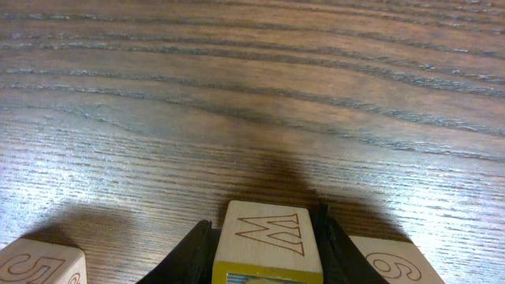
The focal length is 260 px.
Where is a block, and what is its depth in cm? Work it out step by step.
Position in the image: (267, 253)
Opposite edges: (218, 242), (315, 242)
Apparent span = 315 - 218 = 97 px
Physical span: about 2.9 cm
Distance = focal length * physical span / apparent span = 260 * 2.9 / 97 = 7.8 cm
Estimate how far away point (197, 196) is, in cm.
9.7
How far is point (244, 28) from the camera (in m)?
0.077
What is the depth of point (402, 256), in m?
0.091
